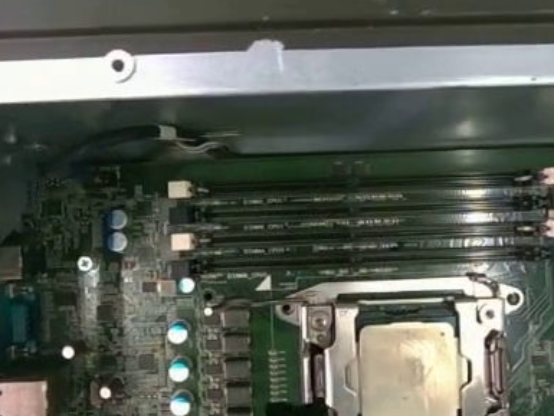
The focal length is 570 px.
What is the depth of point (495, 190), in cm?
23.5
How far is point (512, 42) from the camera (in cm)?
8.9
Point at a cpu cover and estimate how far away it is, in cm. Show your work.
Pixel: (328, 363)
Edge pixels: (303, 382), (506, 369)
Apparent size = √((506 - 303)² + (382 - 369)²) = 203 px
Real size ≈ 8.2 cm
Depth = focal length · real size / apparent size = 570 · 8.2 / 203 = 23.0 cm
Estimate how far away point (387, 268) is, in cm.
23.5
